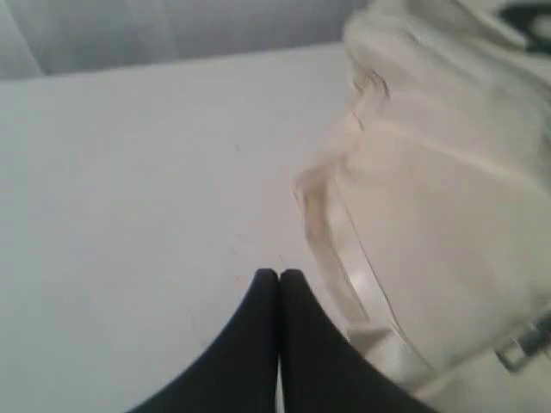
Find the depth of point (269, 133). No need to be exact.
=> That's 18 inches.
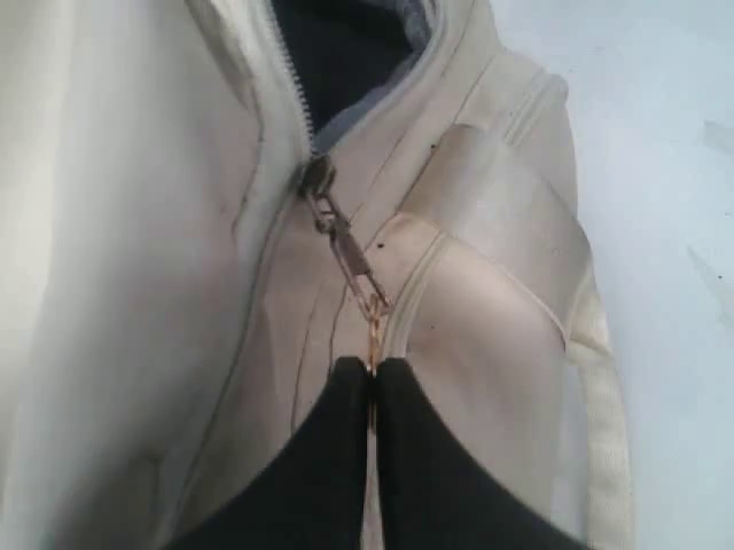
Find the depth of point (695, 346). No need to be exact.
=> That's 12 inches.
